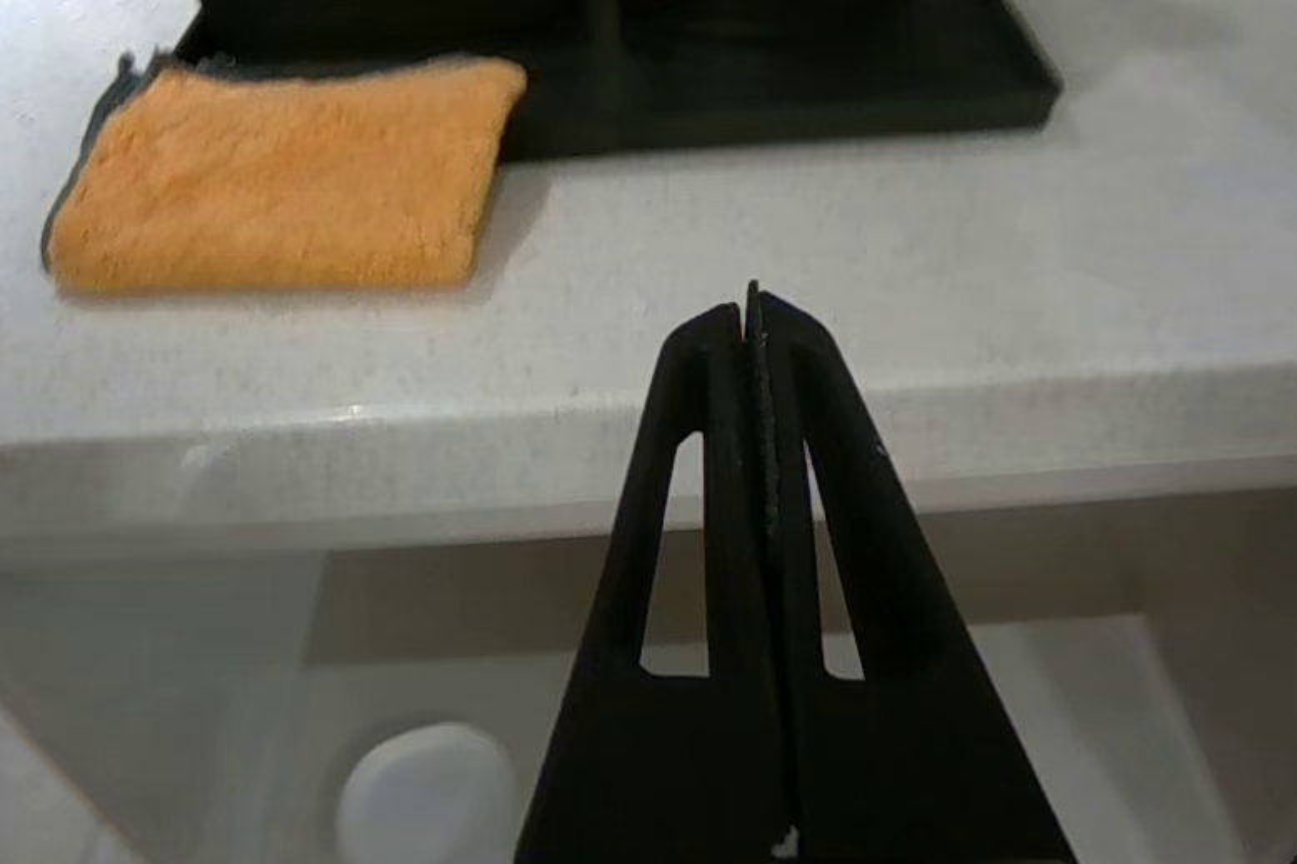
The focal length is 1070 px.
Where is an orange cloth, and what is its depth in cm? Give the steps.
Position in the image: (289, 174)
Opposite edges: (71, 175), (494, 179)
Size in pixels = √((494 - 71)² + (179 - 175)²) = 423 px
Actual size ≈ 14.9 cm
Depth = focal length · actual size / size in pixels = 1070 · 14.9 / 423 = 37.7 cm
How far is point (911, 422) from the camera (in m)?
0.324
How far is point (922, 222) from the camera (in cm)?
37.2
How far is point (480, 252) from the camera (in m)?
0.370
